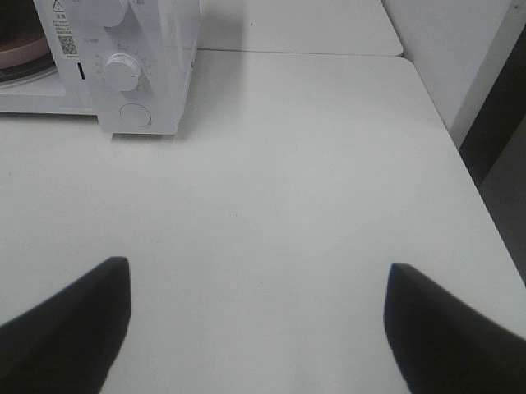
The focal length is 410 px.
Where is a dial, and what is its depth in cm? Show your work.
Pixel: (121, 70)
Opposite edges: (112, 88), (133, 57)
Size in pixels = √((133 − 112)² + (88 − 57)²) = 37 px
Physical size ≈ 4.1 cm
Depth = focal length × physical size / size in pixels = 410 × 4.1 / 37 = 45.4 cm
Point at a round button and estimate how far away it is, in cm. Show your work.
Pixel: (136, 115)
Opposite edges: (120, 115), (150, 115)
Size in pixels = 150 − 120 = 30 px
Physical size ≈ 3.6 cm
Depth = focal length × physical size / size in pixels = 410 × 3.6 / 30 = 49.2 cm
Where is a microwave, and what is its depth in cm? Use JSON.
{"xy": [108, 59], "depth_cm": 43.9}
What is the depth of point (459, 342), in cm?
9.0
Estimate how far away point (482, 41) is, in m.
0.50
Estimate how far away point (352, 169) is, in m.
0.51
